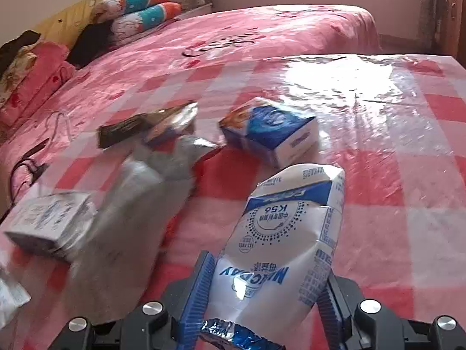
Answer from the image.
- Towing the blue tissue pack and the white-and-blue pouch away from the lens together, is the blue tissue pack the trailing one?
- no
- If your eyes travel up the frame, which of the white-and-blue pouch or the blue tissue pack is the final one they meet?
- the blue tissue pack
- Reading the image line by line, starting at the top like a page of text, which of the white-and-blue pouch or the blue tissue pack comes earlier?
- the blue tissue pack
